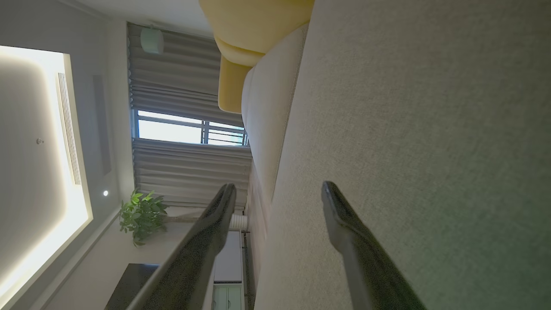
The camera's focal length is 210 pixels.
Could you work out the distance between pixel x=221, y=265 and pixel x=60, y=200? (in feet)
7.4 ft

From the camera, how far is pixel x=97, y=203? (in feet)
10.5 ft

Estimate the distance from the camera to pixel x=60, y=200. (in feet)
8.6 ft

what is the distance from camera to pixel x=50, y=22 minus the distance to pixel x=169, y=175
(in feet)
-6.4 ft

